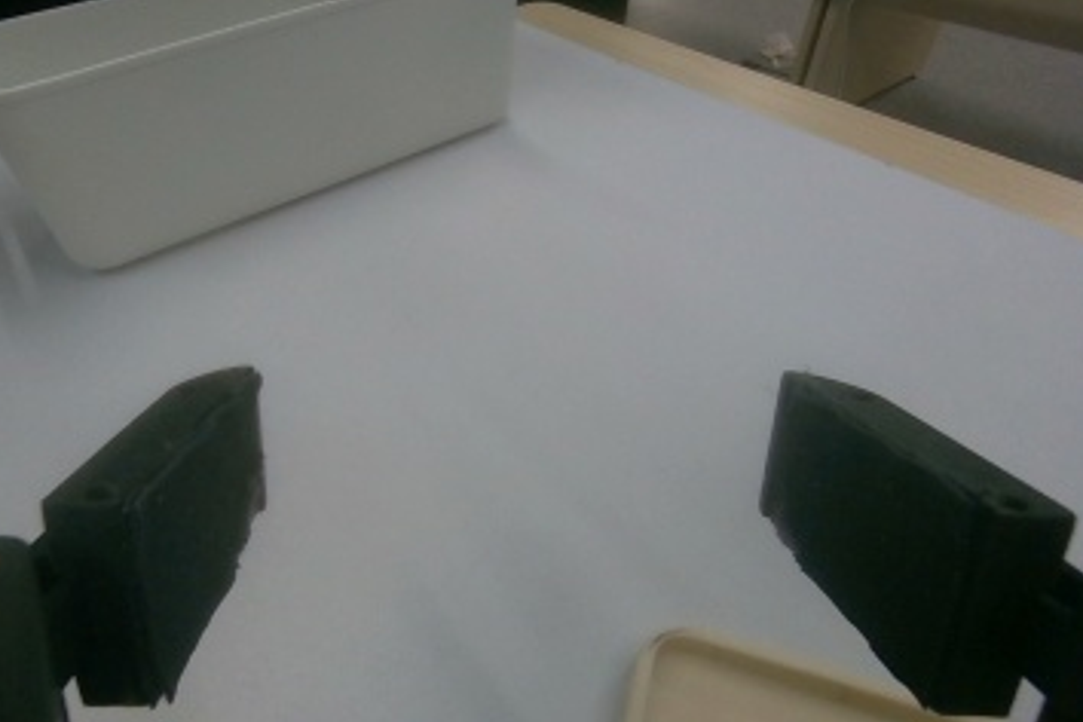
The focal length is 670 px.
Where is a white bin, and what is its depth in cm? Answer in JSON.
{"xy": [175, 105], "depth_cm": 29.2}
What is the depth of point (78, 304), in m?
0.308
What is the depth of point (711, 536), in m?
0.208
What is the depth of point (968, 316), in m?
0.269
